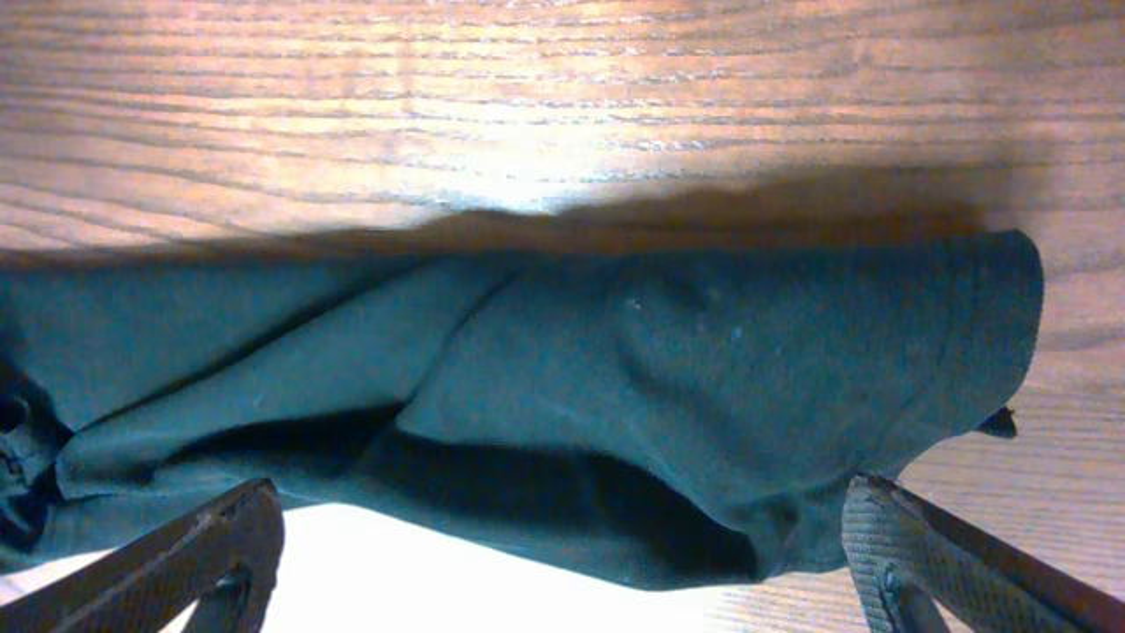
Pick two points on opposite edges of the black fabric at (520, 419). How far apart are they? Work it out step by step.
Real size ≈ 11.1 cm
Endpoints: (514, 254), (526, 556)
Size in pixels = √((526 − 514)² + (556 − 254)²) = 302 px
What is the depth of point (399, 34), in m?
0.19
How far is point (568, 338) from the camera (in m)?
0.18
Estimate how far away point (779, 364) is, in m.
0.16
